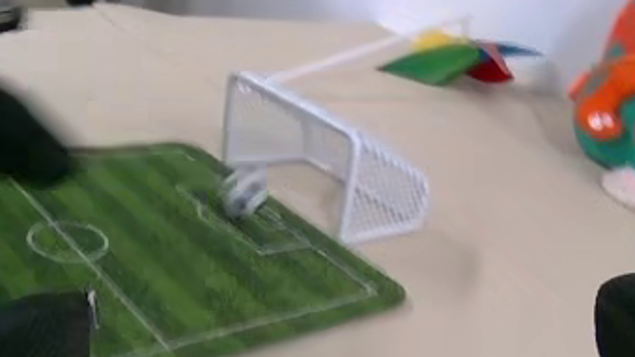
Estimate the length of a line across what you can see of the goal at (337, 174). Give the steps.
True size ≈ 12.9 cm
Edge pixels: (226, 100), (417, 228)
Apparent size = √((417 - 226)² + (228 - 100)²) = 230 px
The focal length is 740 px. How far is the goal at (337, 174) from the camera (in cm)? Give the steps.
Distance = focal length × true size / apparent size = 740 × 12.9 / 230 = 41.5 cm
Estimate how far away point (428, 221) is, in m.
0.403
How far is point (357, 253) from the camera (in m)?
0.350
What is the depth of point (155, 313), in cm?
27.2
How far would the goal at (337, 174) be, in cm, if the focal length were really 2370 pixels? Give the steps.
Distance = focal length × true size / apparent size = 2370 × 12.9 / 230 = 132.9 cm
